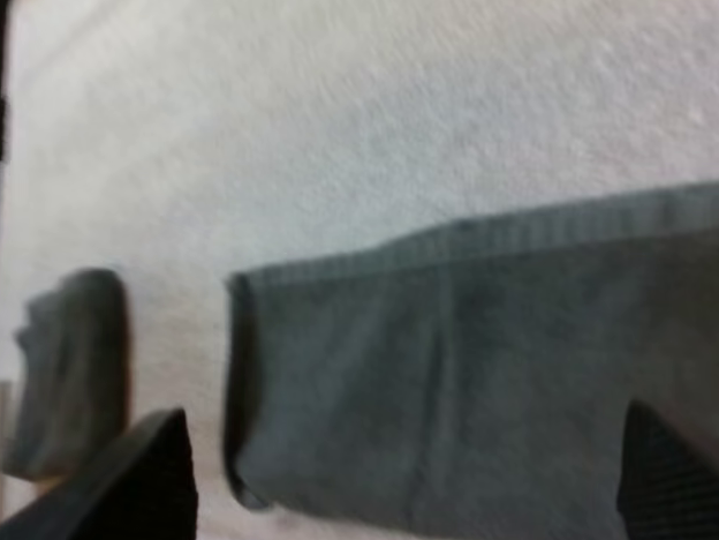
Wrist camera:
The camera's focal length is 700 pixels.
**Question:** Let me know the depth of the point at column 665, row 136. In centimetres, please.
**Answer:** About 24.9 cm

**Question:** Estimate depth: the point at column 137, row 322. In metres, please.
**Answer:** About 0.513 m

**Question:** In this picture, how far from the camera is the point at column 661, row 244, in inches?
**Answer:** About 9.8 in

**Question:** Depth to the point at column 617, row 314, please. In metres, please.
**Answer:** About 0.257 m

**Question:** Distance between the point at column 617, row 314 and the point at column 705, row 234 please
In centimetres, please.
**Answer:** About 4.1 cm

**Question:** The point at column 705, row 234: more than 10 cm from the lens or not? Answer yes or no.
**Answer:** Yes

